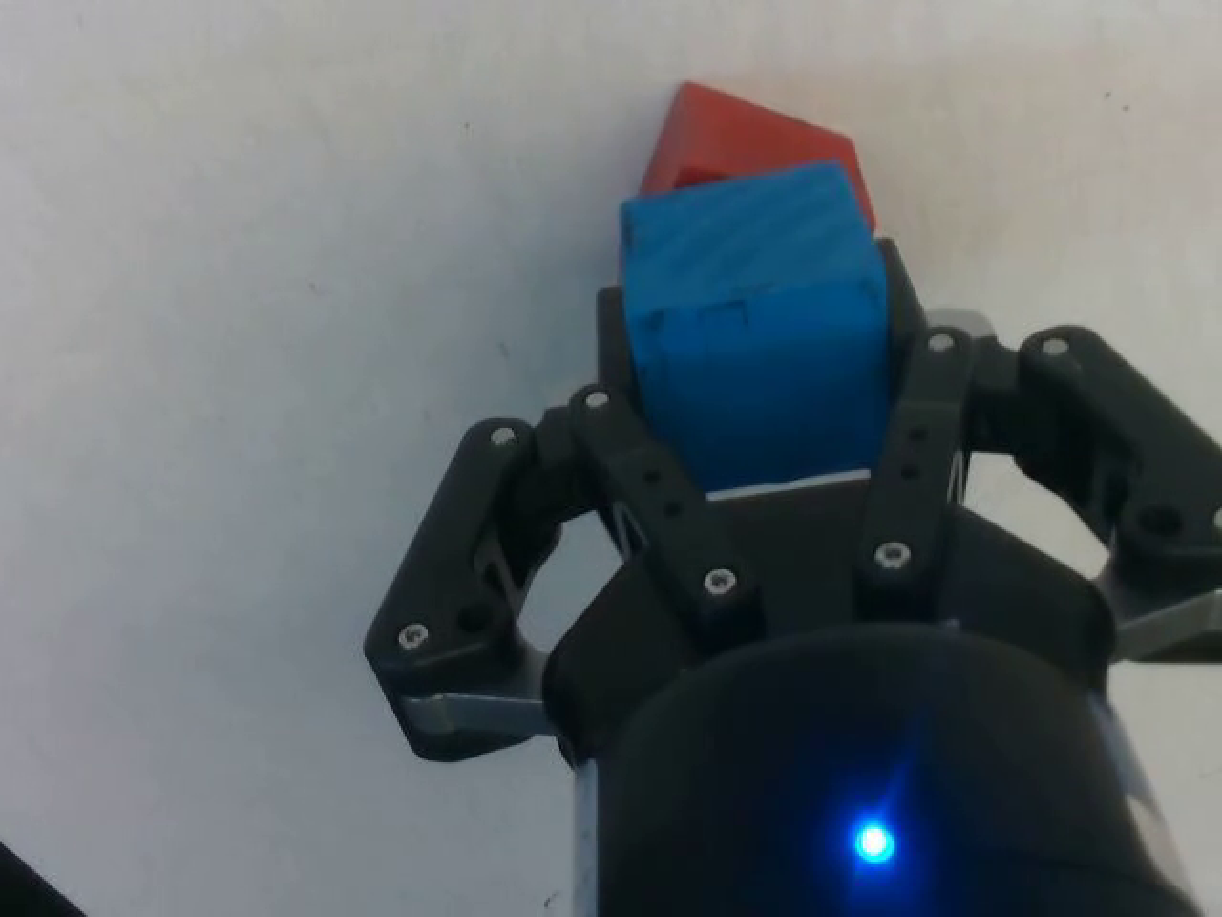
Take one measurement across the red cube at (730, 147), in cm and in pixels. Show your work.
Actual size ≈ 5.1 cm
Edge pixels: (659, 137), (859, 167)
Size in the image = √((859 - 659)² + (167 - 137)²) = 202 px
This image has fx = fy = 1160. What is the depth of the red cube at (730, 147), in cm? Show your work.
Distance from the camera = focal length × actual size / size in the image = 1160 × 5.1 / 202 = 29.3 cm
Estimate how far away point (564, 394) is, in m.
0.366
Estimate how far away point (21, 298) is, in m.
0.350
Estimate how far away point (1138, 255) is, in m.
0.329
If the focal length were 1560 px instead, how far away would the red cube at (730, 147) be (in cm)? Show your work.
Distance from the camera = focal length × actual size / size in the image = 1560 × 5.1 / 202 = 39.4 cm
